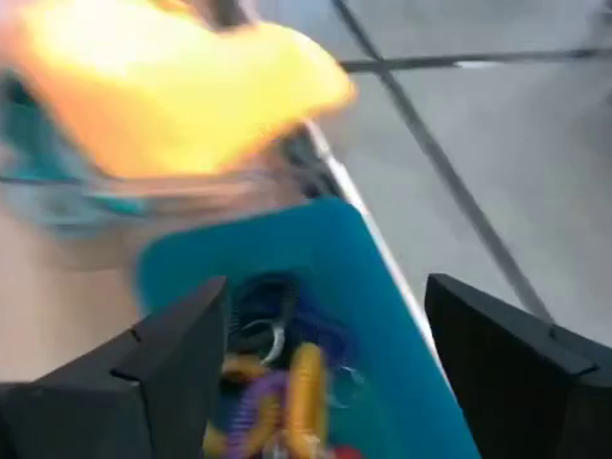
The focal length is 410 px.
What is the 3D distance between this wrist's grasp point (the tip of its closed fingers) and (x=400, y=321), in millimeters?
125

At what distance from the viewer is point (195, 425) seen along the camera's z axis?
8.1cm

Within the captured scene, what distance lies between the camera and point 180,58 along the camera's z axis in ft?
0.629

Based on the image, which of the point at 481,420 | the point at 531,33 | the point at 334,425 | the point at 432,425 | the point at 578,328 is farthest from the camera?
the point at 531,33

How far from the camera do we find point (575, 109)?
2190 mm

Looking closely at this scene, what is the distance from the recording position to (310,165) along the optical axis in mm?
310

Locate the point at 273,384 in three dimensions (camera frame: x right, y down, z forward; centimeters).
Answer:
(-1.7, 8.0, 21.6)

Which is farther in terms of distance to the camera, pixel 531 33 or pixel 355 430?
pixel 531 33

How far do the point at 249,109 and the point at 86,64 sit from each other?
7.5 cm

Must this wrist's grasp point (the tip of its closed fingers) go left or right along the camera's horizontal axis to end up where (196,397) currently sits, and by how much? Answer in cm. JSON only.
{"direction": "left", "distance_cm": 3.0}

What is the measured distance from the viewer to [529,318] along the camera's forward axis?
3.12 inches

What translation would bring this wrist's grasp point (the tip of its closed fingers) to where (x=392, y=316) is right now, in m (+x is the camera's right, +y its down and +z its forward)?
(0.039, 0.030, 0.119)

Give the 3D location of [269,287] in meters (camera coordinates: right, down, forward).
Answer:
(-0.023, 0.036, 0.258)

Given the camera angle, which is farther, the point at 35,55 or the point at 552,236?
the point at 552,236

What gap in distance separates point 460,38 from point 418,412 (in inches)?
92.61

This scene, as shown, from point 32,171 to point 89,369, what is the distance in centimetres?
16.8

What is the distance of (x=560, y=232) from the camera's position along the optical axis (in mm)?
1691

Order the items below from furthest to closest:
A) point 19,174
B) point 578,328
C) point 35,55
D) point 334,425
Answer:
1. point 578,328
2. point 334,425
3. point 19,174
4. point 35,55

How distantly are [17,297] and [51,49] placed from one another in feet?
0.445

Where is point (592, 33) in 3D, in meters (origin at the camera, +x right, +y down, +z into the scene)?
(1.852, -1.266, 2.680)

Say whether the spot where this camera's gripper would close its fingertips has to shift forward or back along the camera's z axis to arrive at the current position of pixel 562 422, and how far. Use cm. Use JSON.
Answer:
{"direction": "back", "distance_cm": 4.8}

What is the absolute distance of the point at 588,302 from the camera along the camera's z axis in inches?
61.17

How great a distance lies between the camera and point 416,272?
137.8 cm

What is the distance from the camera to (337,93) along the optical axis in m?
0.226

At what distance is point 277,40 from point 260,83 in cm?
2.9

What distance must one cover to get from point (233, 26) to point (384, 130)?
136.3cm

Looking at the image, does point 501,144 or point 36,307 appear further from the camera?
point 501,144
